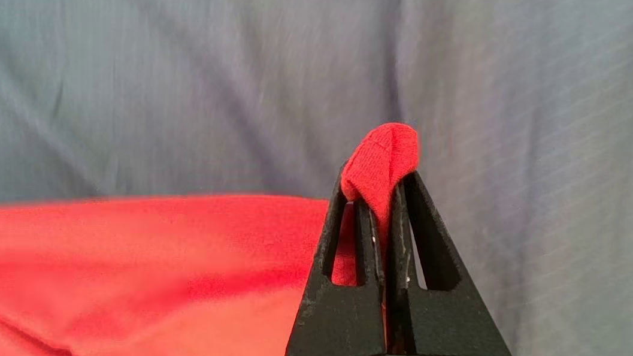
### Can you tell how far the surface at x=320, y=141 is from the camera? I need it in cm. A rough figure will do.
~19 centimeters

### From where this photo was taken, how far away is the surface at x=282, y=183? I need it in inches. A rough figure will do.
~8 inches

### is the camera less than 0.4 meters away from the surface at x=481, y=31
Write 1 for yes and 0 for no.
1

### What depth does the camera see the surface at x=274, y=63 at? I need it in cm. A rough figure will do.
~20 centimeters

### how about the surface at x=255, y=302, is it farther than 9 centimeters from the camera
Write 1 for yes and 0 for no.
1

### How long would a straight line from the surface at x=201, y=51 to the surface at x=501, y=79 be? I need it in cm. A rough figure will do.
~15 centimeters

